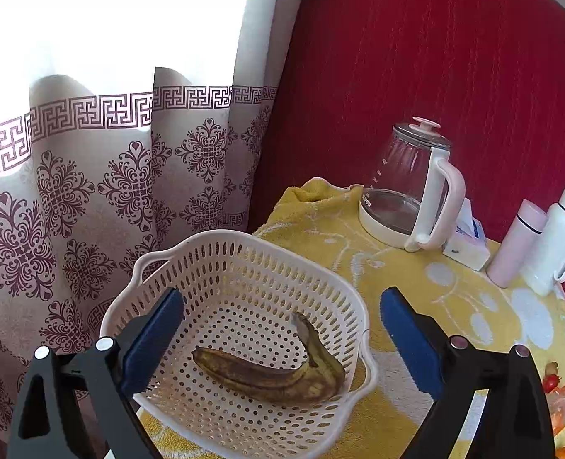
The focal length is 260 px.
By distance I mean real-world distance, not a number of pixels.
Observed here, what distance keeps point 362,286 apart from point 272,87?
74.6 centimetres

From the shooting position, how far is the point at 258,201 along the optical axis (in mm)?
1010

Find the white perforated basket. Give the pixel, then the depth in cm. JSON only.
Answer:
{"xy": [237, 255], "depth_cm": 23.9}

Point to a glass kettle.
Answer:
[411,193]

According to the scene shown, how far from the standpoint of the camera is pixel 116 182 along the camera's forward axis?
1.054 feet

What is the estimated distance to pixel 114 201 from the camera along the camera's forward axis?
0.336 meters

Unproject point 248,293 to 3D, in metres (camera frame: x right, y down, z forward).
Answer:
(-0.033, 0.064, 0.247)

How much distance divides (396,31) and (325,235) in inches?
31.74

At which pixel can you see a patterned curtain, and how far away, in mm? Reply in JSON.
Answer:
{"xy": [75, 197], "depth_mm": 309}

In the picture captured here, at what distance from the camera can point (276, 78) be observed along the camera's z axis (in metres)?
0.775

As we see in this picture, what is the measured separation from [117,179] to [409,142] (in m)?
0.443

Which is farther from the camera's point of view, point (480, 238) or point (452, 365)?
point (480, 238)

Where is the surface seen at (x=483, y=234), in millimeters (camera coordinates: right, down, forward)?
(394, 15, 385)

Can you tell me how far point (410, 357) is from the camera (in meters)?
0.078

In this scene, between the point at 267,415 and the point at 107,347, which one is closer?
the point at 107,347

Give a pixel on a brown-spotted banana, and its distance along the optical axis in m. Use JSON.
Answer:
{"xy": [274, 375], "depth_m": 0.171}

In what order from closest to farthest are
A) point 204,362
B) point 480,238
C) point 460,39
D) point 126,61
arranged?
point 204,362 < point 126,61 < point 480,238 < point 460,39

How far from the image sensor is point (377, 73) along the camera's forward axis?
70.2 cm

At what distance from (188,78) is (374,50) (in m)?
0.648

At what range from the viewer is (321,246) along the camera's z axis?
0.362 meters

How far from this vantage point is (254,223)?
1050mm
